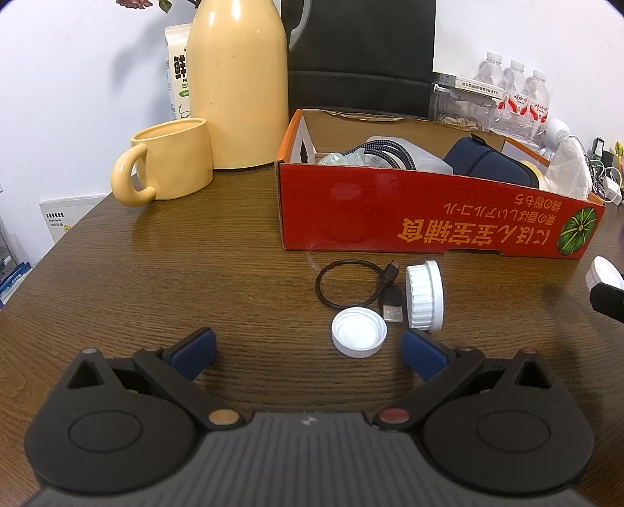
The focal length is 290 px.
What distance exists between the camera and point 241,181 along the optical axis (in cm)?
33.5

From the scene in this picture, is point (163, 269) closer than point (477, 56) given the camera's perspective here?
Yes

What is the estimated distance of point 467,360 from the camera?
84mm

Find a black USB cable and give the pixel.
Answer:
(391,298)

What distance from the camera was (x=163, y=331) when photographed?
161 millimetres

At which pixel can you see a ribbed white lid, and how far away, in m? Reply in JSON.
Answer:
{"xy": [425, 301], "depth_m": 0.137}

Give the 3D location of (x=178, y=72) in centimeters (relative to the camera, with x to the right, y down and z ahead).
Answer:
(-20.5, -29.4, 35.2)

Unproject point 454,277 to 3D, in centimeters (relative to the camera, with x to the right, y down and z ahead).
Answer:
(10.9, 1.3, 20.1)

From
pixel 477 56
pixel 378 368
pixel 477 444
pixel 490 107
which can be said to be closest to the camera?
pixel 477 444

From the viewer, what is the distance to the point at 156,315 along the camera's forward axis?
17.2 centimetres

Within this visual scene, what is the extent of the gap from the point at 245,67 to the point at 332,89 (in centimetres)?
18.3

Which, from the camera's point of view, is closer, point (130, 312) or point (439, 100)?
point (130, 312)

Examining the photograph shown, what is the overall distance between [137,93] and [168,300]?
0.636 metres

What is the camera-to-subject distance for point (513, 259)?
21.8 cm

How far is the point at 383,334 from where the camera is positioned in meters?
0.151

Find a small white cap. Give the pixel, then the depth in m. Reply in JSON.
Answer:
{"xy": [359, 330], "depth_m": 0.152}

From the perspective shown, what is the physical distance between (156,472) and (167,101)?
71.6cm

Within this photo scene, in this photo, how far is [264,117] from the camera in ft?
1.112

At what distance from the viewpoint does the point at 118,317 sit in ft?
0.549

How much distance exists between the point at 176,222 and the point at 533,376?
29.3 centimetres
